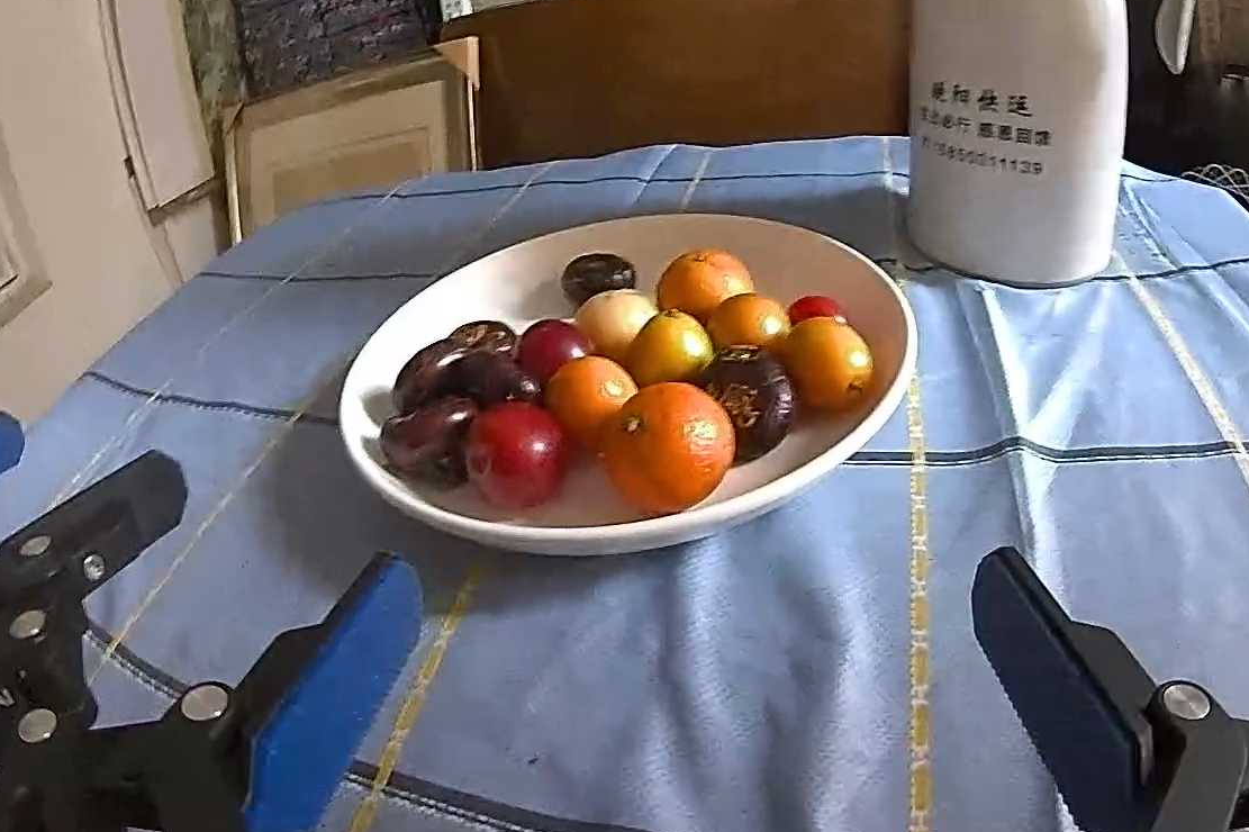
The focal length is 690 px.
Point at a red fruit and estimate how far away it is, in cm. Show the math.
Pixel: (516, 451)
Edge pixels: (516, 403), (516, 508)
Apparent size = 508 - 403 = 105 px
Actual size ~ 3.8 cm
Distance = focal length * actual size / apparent size = 690 * 3.8 / 105 = 25.0 cm
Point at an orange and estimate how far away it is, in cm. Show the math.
Pixel: (667, 451)
Edge pixels: (621, 495), (714, 402)
Apparent size = sqrt((714 - 621)**2 + (495 - 402)**2) = 132 px
Actual size ~ 4.5 cm
Distance = focal length * actual size / apparent size = 690 * 4.5 / 132 = 23.5 cm
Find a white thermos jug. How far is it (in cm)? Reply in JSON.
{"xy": [1016, 55], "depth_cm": 31.6}
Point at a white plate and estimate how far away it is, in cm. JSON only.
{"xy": [792, 263], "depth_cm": 37.1}
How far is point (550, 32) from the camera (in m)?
1.12
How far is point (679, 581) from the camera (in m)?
0.23
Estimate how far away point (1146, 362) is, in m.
0.30
